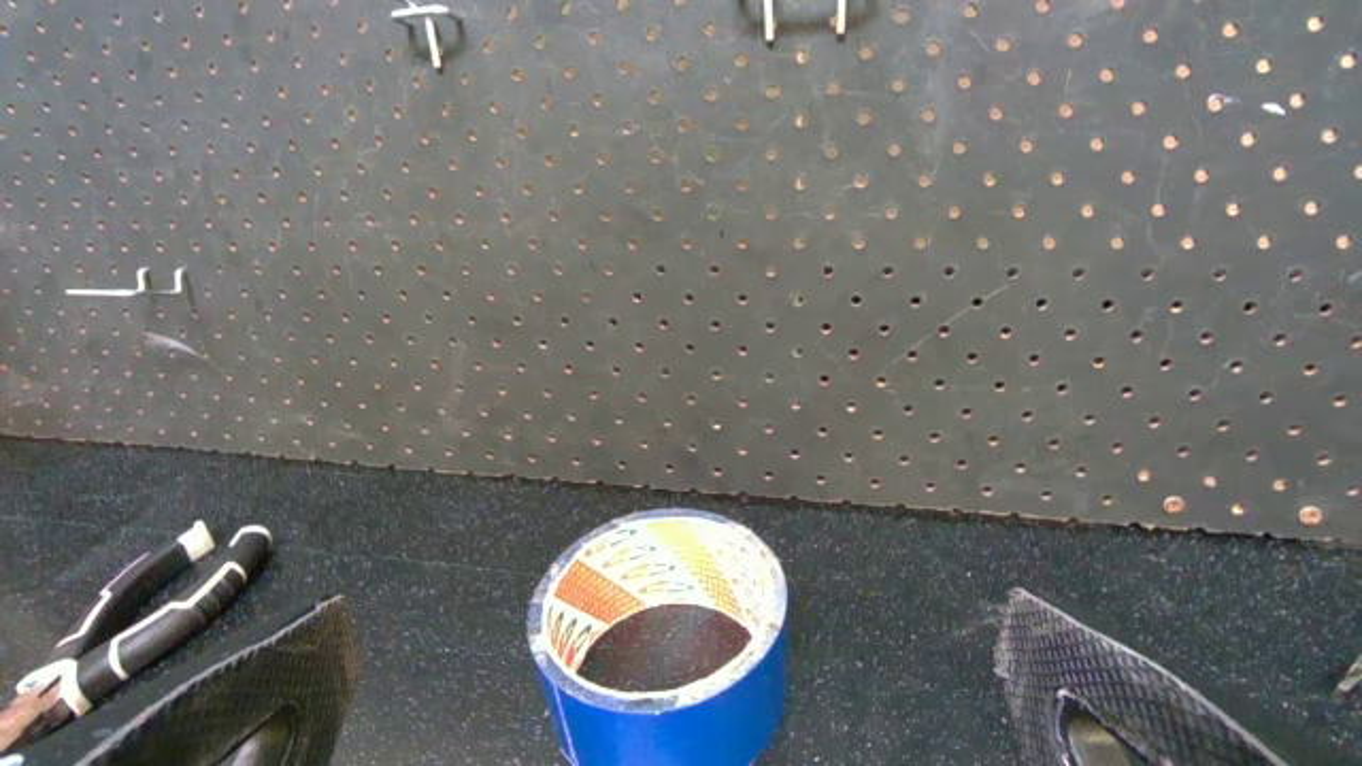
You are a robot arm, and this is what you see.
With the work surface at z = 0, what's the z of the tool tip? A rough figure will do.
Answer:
The drop is 15 cm.
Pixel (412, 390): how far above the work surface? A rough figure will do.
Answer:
It's 5 cm up.
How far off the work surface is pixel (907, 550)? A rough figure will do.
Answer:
Its height is 0 cm.
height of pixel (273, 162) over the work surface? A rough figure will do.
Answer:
It's 17 cm up.
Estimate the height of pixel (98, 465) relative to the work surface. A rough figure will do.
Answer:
It's 0 cm up.
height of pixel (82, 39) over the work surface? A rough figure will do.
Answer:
It's 23 cm up.
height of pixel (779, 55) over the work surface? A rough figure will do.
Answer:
It's 20 cm up.
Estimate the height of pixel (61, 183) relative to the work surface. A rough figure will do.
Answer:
Its height is 16 cm.
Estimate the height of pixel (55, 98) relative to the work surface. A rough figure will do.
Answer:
It's 20 cm up.
